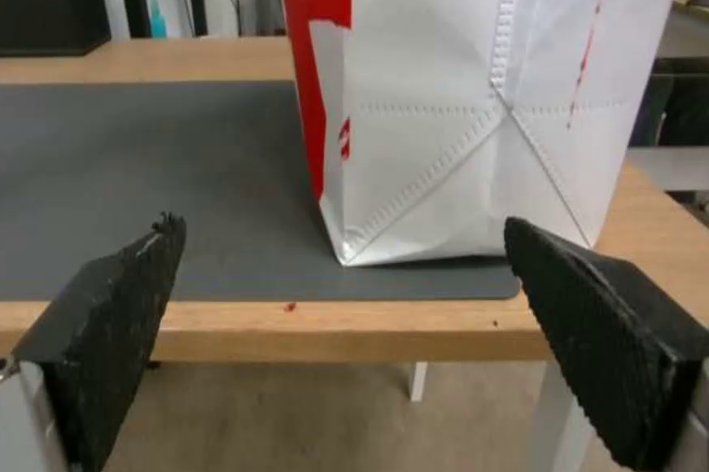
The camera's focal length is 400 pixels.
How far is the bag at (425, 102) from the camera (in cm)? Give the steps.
True span ≈ 23.0 cm
Edges: (299, 102), (641, 102)
Span in the image = 641 - 299 = 342 px
Depth = focal length × true span / span in the image = 400 × 23.0 / 342 = 26.9 cm
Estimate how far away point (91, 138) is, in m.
0.47
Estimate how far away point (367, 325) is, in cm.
26.8
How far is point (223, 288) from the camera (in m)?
0.29
